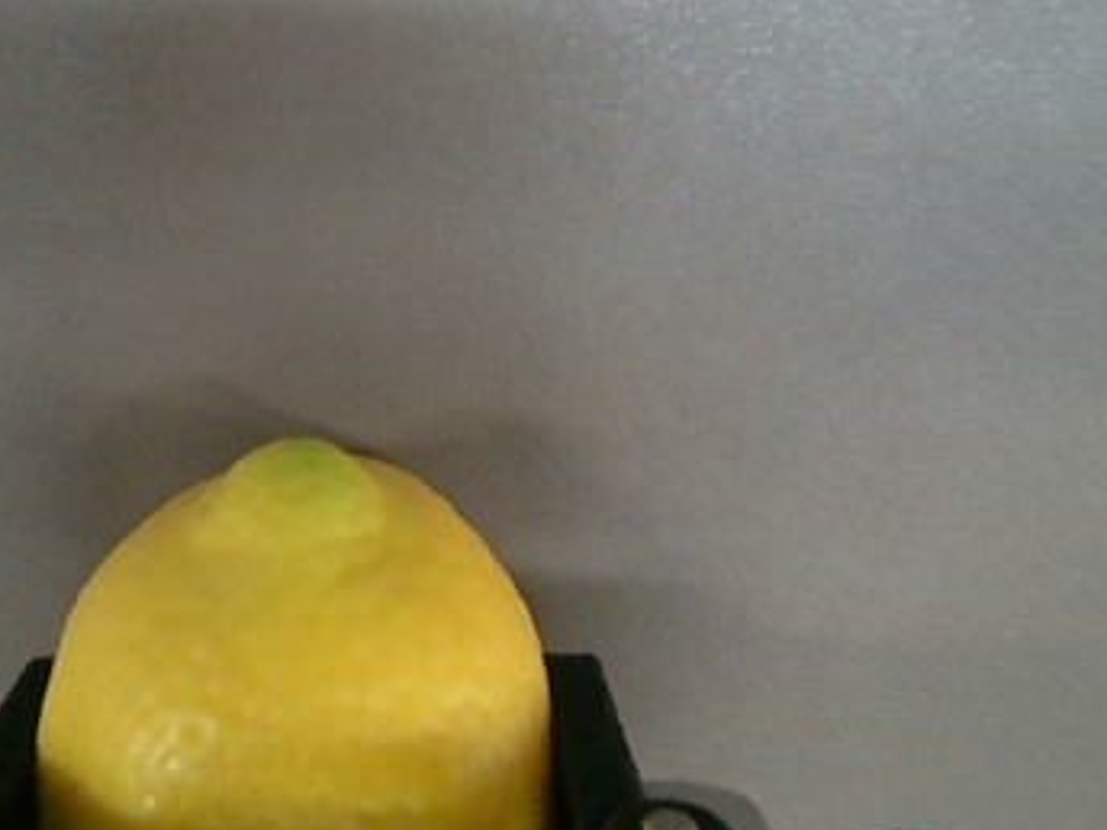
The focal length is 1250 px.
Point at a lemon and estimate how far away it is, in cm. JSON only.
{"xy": [297, 728], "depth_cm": 11.4}
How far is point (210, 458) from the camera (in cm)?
16.7
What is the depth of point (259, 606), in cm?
12.1
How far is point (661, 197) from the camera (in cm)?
15.8
